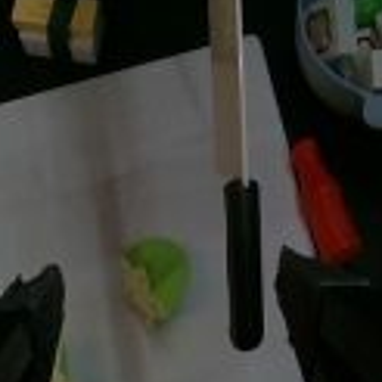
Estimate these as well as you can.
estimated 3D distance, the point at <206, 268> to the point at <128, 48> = 7.0 inches
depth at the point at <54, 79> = 17.7 inches
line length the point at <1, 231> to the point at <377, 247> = 12.0 inches
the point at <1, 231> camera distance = 15.6 inches
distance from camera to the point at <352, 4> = 15.5 inches
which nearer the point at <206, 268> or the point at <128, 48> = the point at <206, 268>
